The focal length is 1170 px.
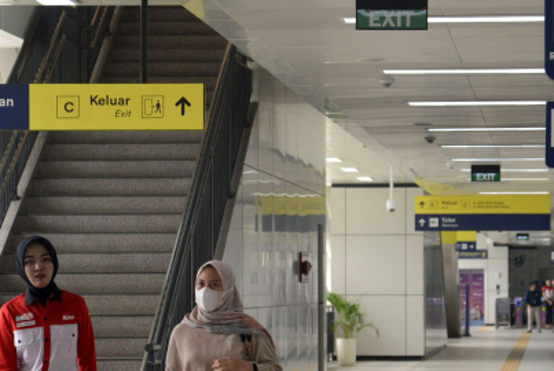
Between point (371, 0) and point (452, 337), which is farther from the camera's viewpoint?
point (452, 337)

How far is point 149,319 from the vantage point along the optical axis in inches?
416

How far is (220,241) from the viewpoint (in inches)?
420

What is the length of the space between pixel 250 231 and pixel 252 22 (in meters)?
3.44

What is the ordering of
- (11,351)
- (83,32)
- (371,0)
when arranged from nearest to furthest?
(11,351), (371,0), (83,32)

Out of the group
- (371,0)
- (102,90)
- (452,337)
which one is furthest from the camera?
(452,337)

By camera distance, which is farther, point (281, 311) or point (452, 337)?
point (452, 337)

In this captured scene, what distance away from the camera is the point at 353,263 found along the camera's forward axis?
27.3m

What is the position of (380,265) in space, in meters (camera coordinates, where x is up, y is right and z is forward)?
(-1.88, 2.41, 27.11)

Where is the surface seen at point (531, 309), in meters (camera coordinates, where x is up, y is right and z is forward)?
(-5.32, 10.90, 49.44)

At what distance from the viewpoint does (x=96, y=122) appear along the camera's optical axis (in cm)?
955

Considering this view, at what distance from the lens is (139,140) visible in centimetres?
1266

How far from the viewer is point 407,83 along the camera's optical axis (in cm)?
1123

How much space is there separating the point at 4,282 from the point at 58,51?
10.8 ft

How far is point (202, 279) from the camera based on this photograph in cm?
560

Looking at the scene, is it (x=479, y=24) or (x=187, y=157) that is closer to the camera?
(x=479, y=24)

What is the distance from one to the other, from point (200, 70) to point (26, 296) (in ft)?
26.1

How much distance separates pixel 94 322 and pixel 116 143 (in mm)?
2736

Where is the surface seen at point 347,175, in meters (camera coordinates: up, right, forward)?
(0.22, 1.53, 25.47)

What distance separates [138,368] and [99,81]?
4779mm

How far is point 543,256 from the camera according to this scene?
234ft

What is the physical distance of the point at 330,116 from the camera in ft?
46.3

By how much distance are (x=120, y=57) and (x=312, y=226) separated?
10.9 ft
